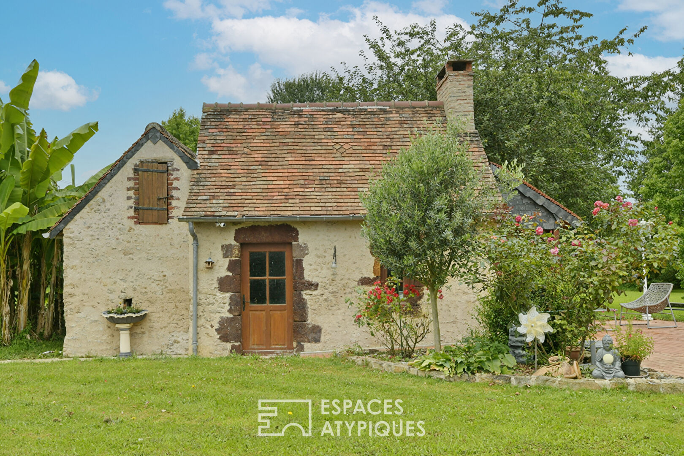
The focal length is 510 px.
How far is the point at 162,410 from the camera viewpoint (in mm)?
6152

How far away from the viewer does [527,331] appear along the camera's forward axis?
7559mm

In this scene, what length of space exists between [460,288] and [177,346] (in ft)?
18.9

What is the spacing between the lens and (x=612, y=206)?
306 inches

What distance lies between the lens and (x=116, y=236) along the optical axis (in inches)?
405

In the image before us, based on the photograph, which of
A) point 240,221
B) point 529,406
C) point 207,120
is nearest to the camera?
point 529,406

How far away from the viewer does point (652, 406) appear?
6.12m

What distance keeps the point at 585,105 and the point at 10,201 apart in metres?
19.5

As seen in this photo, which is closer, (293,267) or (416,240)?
(416,240)

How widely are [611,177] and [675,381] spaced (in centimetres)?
1296

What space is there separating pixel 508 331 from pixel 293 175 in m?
5.37

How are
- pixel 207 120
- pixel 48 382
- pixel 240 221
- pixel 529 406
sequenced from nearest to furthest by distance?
pixel 529 406
pixel 48 382
pixel 240 221
pixel 207 120

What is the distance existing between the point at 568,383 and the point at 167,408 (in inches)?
208

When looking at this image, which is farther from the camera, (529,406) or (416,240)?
(416,240)

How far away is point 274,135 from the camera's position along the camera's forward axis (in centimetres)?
1178

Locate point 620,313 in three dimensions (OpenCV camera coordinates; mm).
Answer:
(8080, 2485, 14938)

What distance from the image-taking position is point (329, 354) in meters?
10.1

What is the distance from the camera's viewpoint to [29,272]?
1129cm

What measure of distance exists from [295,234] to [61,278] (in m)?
5.86

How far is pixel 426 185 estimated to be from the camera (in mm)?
7902

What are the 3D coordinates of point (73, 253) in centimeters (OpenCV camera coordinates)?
(-533, 51, 1020)

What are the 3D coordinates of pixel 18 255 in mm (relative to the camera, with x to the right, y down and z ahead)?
(-7152, 611, 11359)

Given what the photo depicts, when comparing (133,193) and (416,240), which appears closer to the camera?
(416,240)
